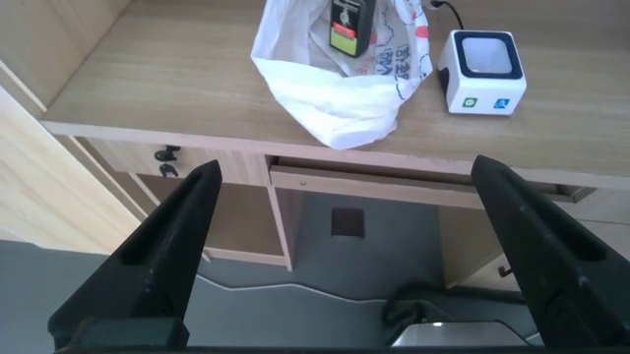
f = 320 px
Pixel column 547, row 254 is 25.6 centimetres above the counter.
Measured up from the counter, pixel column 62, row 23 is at 5.7 centimetres.
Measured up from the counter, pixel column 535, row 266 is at 24.8 centimetres.
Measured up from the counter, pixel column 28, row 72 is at 4.5 centimetres.
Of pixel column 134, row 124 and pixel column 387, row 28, pixel column 387, row 28 is higher.
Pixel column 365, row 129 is 3.1 centimetres above the counter.
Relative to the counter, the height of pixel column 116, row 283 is 25.9 centimetres.
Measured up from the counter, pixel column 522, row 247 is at 24.6 centimetres.
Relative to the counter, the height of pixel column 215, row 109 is 0.0 centimetres.
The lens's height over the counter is 33.6 centimetres.
